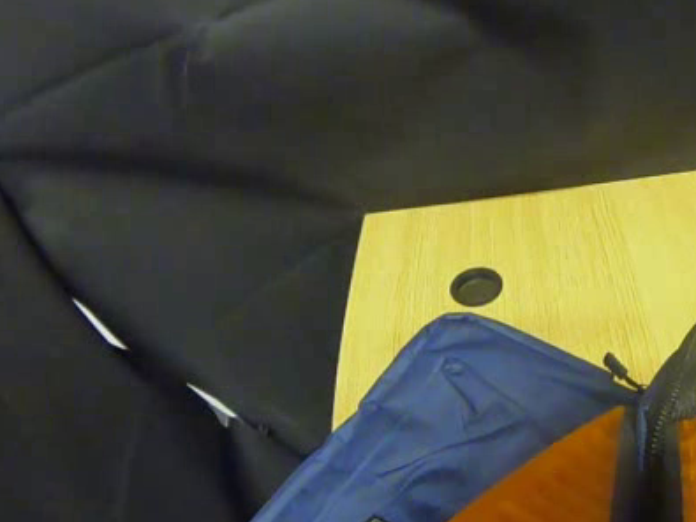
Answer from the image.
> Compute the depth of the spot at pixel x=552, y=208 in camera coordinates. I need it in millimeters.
Close to 652 mm.
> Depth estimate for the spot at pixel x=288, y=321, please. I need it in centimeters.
The spot at pixel x=288, y=321 sits about 83.4 cm away.
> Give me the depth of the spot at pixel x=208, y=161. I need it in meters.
It's roughly 0.609 m from the lens.
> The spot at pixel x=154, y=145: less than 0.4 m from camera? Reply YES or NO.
NO
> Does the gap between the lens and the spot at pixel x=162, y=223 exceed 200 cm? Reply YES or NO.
NO
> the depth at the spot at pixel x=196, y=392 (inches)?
Somewhere near 34.1 in.
